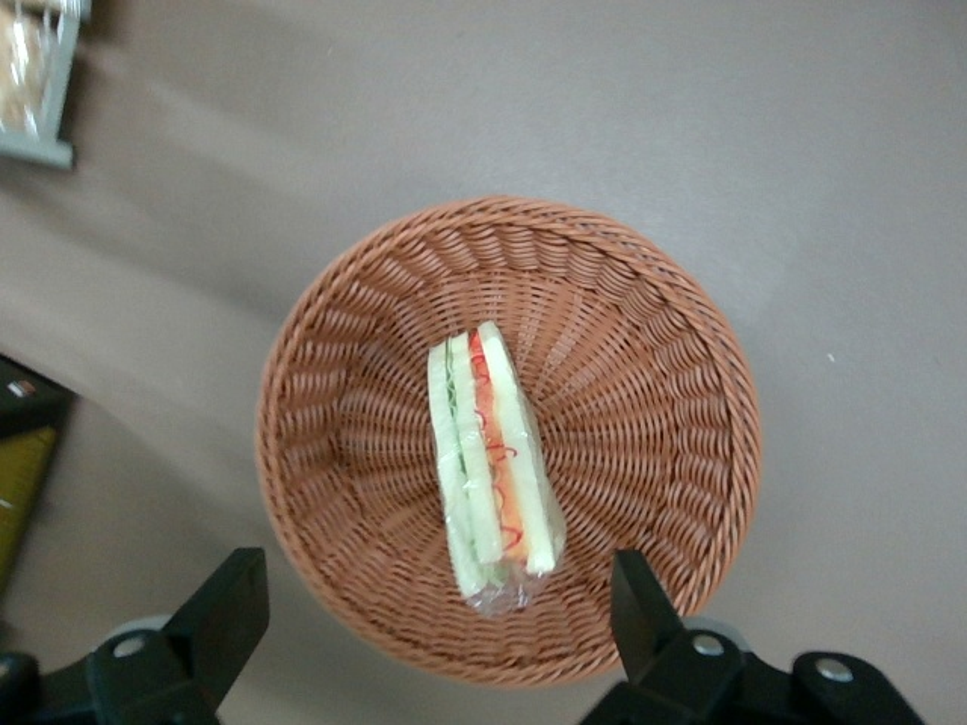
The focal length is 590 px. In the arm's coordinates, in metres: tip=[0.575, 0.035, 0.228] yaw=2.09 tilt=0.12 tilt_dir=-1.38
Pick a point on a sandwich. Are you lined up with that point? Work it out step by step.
Sandwich: pixel (488, 464)
Where the gripper would land: (493, 435)
Gap right in the image ≈ -0.002 m
Gap up in the image ≈ -0.013 m
Image right, in the arm's axes = (cos(yaw), sin(yaw)) = (cos(2.09), sin(2.09)) = (-0.496, 0.868)
Image up, in the arm's axes = (-sin(yaw), cos(yaw)) = (-0.868, -0.496)
Move = gap right × image right + gap up × image up = -0.002 × (-0.496, 0.868) + (-0.013) × (-0.868, -0.496) = (0.012, 0.005) m
Target = tip + move = (0.575, 0.035) + (0.012, 0.005) = (0.587, 0.040) m
Length of the move = √(0.012² + 0.005²) = 0.013 m
Lined up (within 0.02 m)? 0.013 < 0.02, so yes
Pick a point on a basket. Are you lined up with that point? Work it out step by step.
Basket: pixel (620, 438)
Where the gripper would land: (493, 435)
Gap right in the image ≈ 0.073 m
Gap up in the image ≈ -0.017 m
Image right, in the arm's axes = (cos(yaw), sin(yaw)) = (cos(2.09), sin(2.09)) = (-0.496, 0.868)
Image up, in the arm's axes = (-sin(yaw), cos(yaw)) = (-0.868, -0.496)
Move = gap right × image right + gap up × image up = 0.073 × (-0.496, 0.868) + (-0.017) × (-0.868, -0.496) = (-0.021, 0.072) m
Target = tip + move = (0.575, 0.035) + (-0.021, 0.072) = (0.554, 0.107) m
Length of the move = √((-0.021)² + 0.072²) = 0.075 m
Lined up (within 0.02 m)? 0.075 ≥ 0.02, so no
